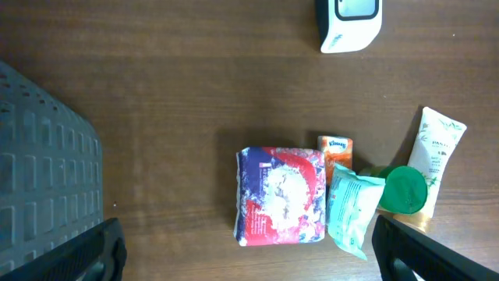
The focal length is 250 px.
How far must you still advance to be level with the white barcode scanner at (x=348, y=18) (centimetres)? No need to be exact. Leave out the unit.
36
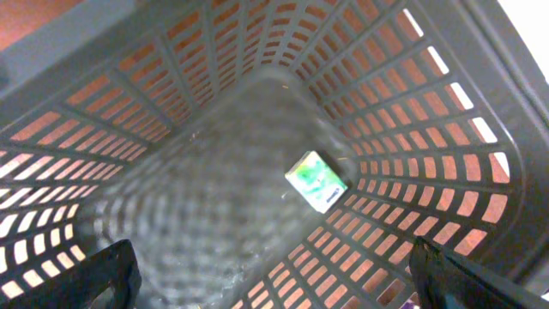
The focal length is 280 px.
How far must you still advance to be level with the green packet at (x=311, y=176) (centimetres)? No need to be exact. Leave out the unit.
26
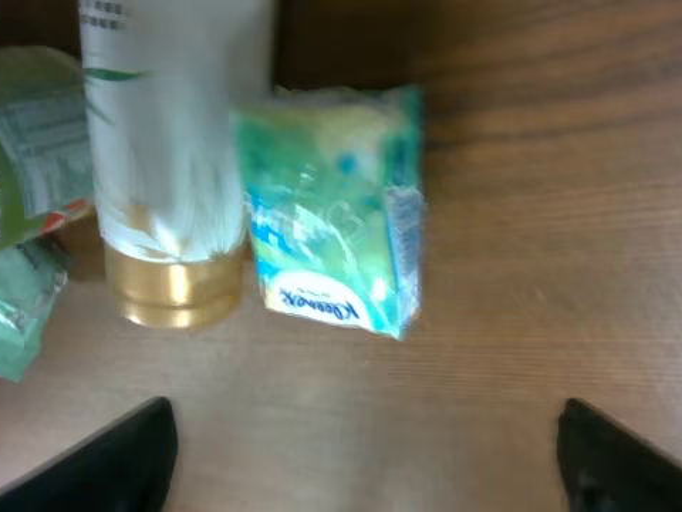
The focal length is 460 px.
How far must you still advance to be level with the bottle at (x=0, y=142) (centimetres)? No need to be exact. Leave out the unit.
7
